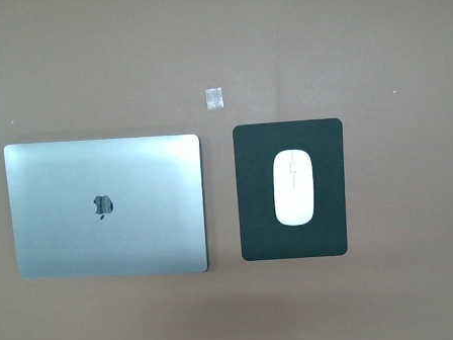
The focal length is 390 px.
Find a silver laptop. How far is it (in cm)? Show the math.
Location: (102, 207)
Opposite edges: (11, 213), (202, 202)
Apparent span = sqrt((202 - 11)^2 + (213 - 202)^2) = 191 px
True span: about 30.2 cm
Depth = focal length * true span / apparent span = 390 * 30.2 / 191 = 61.7 cm
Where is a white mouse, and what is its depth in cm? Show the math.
Location: (291, 165)
Opposite edges: (293, 150), (293, 225)
Apparent span = 225 - 150 = 75 px
True span: about 11.3 cm
Depth = focal length * true span / apparent span = 390 * 11.3 / 75 = 58.8 cm
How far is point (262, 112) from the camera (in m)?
0.582
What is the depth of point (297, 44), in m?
0.568
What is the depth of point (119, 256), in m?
0.611
